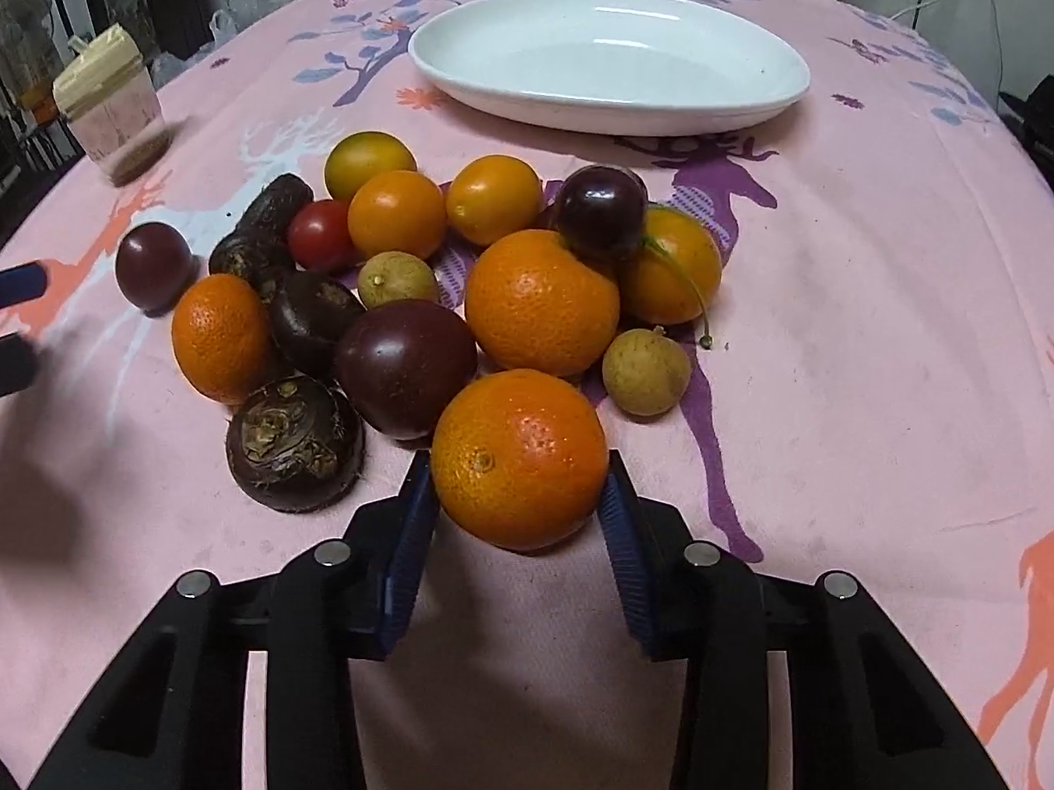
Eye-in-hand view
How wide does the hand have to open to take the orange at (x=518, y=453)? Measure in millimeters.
Roughly 41 mm.
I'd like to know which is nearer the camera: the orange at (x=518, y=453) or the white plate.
Pretty sure it's the orange.
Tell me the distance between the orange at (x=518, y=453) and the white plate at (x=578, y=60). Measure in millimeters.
Roughly 286 mm.
